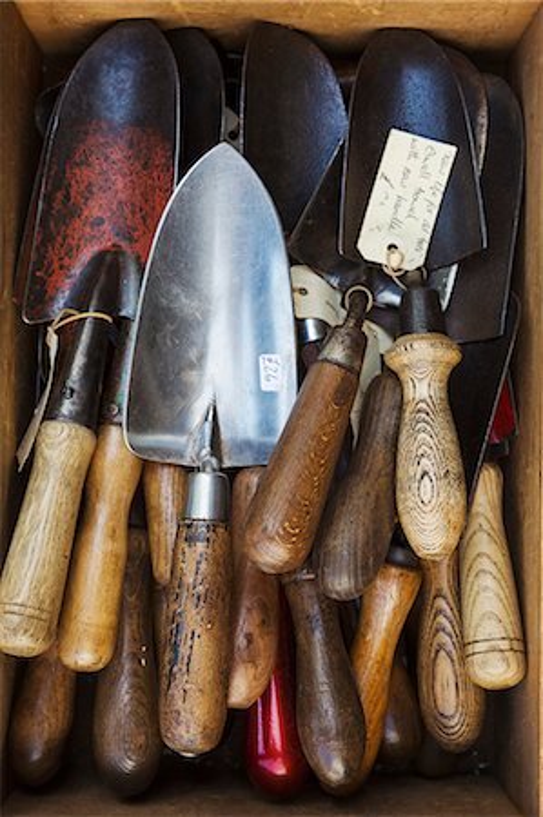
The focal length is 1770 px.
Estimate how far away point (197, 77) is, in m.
0.935
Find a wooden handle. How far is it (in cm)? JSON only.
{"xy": [307, 452], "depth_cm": 82.9}
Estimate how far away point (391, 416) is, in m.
0.864
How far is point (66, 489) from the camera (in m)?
0.856
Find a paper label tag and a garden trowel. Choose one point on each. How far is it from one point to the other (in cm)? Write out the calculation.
Paper label tag: at (405, 198), depth: about 91.7 cm
Garden trowel: at (207, 405), depth: about 89.0 cm
Gap in the image plane: about 14.7 cm
Depth gap = 91.7 - 89.0 = 2.7 cm
Total distance = sqrt(gap in the image plane^2 + depth gap^2) = sqrt(14.7^2 + 2.7^2) = 14.9 cm
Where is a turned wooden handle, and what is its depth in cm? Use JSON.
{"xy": [129, 687], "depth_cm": 86.4}
